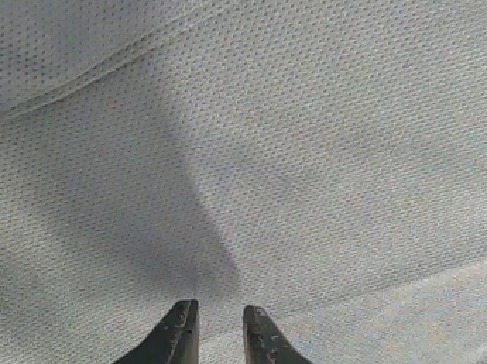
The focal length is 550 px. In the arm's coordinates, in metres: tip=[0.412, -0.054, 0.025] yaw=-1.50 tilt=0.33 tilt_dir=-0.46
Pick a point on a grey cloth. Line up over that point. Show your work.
Grey cloth: pixel (384, 124)
Spot straight below the gripper: (214, 288)
Offset right in the picture ~ 0.043 m
Offset up in the picture ~ 0.048 m
Picture right, in the arm's axes = (cos(yaw), sin(yaw)) = (cos(-1.50), sin(-1.50)) = (0.071, -0.997)
Picture up, in the arm's axes = (-sin(yaw), cos(yaw)) = (0.997, 0.071)
Move = offset right * picture right + offset up * picture up = 0.043 * (0.071, -0.997) + 0.048 * (0.997, 0.071) = (0.051, -0.039) m
Goal = tip + move = (0.412, -0.054) + (0.051, -0.039) = (0.463, -0.093) m
Distance to move = sqrt(0.051**2 + (-0.039)**2) = 0.064 m
Lined up before the move (within 0.02 m)? 0.064 >= 0.02, so no
